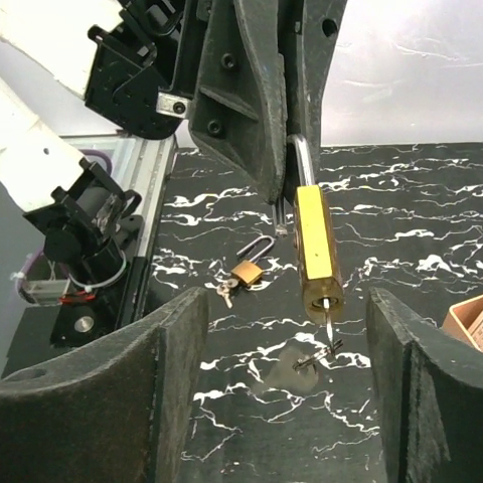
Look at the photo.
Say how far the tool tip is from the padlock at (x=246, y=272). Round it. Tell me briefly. That's about 39 centimetres.
